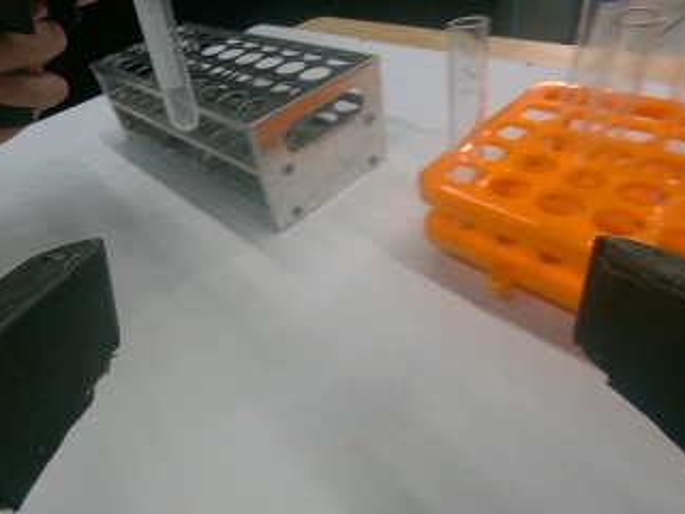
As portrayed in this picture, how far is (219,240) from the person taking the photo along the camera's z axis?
0.963ft

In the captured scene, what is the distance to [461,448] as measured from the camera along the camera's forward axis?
17.8 centimetres

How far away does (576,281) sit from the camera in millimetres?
199

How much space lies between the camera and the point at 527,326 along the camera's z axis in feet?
0.70

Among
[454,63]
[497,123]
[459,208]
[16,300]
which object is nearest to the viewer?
[16,300]

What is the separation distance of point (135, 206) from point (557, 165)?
28.0 centimetres

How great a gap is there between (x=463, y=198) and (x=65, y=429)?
0.597ft

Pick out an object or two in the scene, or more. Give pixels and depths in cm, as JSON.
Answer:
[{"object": "metal rack", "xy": [245, 106], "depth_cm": 26.3}]

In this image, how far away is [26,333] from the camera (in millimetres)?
62

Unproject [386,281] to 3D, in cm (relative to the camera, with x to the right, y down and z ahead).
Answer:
(2.3, 1.3, 24.7)

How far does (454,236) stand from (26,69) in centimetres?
25.4

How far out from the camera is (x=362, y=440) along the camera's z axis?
18.5 cm

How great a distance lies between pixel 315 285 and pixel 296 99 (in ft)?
0.34

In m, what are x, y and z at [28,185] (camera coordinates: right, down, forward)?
(-0.276, -0.063, 0.390)

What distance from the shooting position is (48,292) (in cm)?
6.7

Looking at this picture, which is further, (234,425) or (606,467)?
(234,425)

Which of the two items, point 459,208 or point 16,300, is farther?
point 459,208

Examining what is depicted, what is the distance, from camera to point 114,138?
0.43 metres
